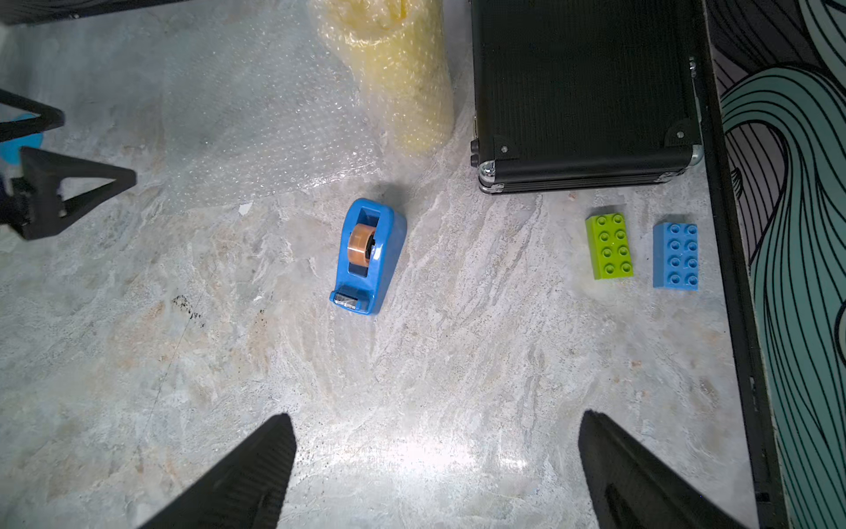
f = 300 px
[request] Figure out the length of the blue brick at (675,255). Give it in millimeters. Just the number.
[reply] 65
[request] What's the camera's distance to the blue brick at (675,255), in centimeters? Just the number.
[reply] 30.7
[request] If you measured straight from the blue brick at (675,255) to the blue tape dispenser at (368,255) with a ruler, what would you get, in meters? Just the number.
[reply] 0.320
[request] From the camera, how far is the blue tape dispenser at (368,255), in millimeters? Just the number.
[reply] 320
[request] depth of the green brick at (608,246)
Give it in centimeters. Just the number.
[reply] 31.8
